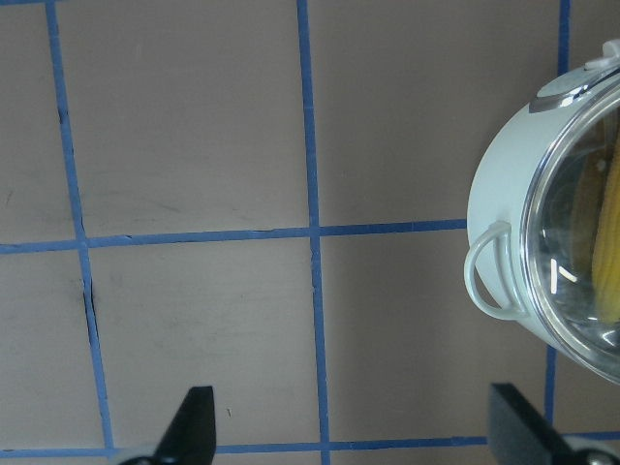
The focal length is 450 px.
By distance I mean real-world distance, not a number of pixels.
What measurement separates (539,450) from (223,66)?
40.7cm

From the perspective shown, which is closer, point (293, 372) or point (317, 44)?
point (317, 44)

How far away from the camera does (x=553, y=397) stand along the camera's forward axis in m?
0.472

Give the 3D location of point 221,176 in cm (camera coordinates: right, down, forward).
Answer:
(-9.2, -5.4, 44.5)

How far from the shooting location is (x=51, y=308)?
47.2 centimetres

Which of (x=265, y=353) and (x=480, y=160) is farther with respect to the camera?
(x=265, y=353)

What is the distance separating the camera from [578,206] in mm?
387

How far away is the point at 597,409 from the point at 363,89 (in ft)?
1.358

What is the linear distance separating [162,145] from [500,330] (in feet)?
1.280

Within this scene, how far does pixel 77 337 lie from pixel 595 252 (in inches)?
20.17

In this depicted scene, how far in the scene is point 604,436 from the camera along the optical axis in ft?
1.570

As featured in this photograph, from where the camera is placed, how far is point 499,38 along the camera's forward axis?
1.368ft

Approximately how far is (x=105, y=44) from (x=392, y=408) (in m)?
0.468

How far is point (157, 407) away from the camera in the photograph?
0.487m

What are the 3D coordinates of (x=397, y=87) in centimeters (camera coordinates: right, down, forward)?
(7.9, -13.7, 42.6)

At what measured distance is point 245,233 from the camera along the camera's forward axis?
0.453 metres

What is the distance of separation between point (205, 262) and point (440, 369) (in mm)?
269

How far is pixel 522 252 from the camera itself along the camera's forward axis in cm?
32.2

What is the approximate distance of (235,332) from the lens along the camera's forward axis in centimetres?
47.0

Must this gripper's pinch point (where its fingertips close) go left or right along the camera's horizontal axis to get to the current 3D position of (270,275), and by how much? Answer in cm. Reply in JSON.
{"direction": "left", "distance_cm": 5.6}

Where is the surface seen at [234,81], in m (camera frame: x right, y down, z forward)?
(-0.076, -0.144, 0.429)

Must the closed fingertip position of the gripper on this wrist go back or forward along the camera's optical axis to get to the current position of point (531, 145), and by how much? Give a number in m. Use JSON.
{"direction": "forward", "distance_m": 0.178}

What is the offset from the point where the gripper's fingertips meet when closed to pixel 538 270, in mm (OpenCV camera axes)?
(150, -30, 162)

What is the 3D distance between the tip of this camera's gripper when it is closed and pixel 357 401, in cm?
34.4
